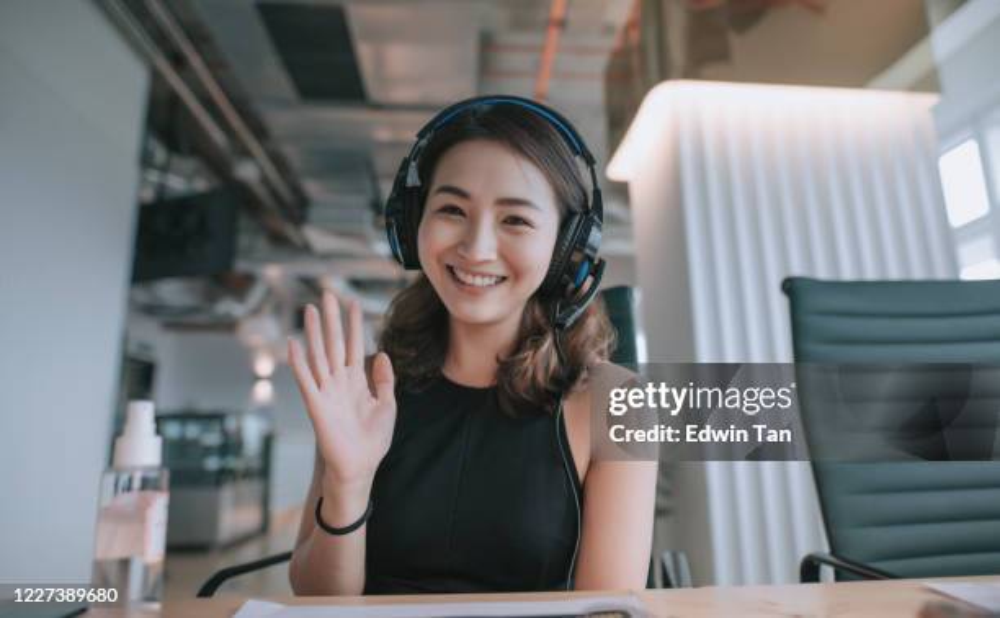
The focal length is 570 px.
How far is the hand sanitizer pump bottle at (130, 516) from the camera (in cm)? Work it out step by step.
Opposite edges: (138, 398), (126, 606)
True span ~ 19.7 cm
Span in the image = sqrt((138 - 126)**2 + (606 - 398)**2) = 208 px
Distance from the camera = focal length * true span / span in the image = 570 * 19.7 / 208 = 54.0 cm
